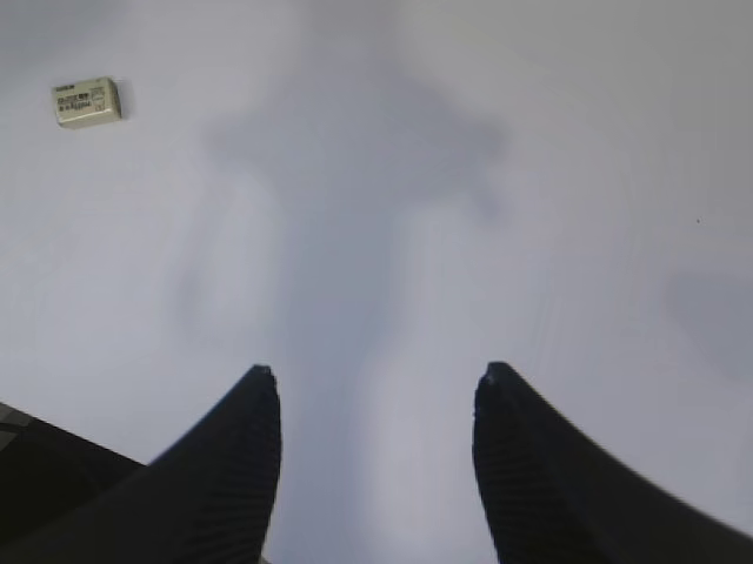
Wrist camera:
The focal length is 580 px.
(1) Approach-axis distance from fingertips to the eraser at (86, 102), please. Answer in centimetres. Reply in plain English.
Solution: Only counting the approach direction, the eraser at (86, 102) is forward of the fingertip plane by 23.9 centimetres.
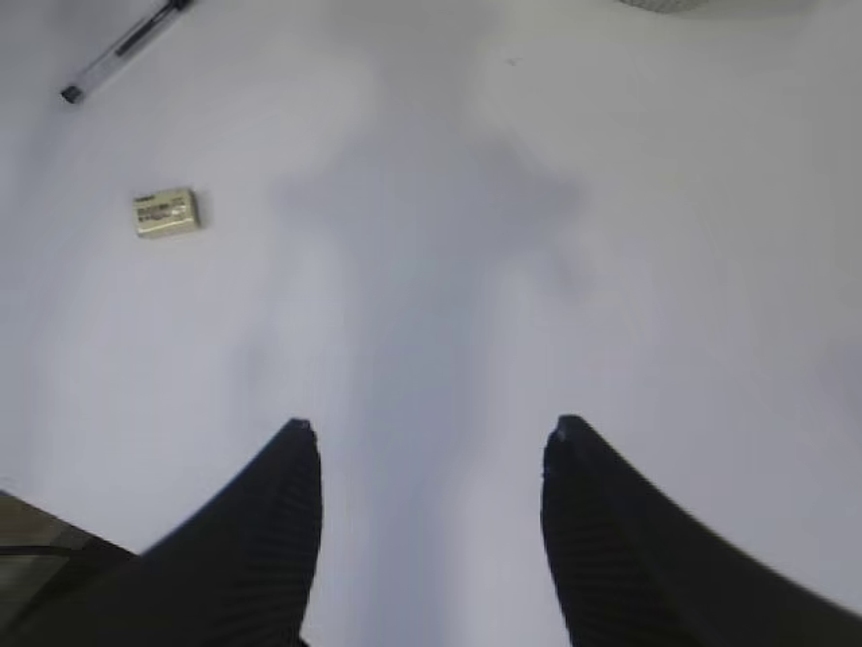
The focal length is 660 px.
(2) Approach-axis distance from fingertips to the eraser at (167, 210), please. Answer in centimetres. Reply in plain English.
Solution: Only counting the approach direction, the eraser at (167, 210) is forward of the fingertip plane by 26.0 centimetres.
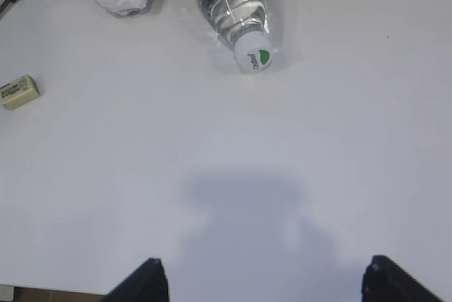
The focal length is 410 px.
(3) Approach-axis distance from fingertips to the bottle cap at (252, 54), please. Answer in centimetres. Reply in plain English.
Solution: Only counting the approach direction, the bottle cap at (252, 54) is forward of the fingertip plane by 26.3 centimetres.
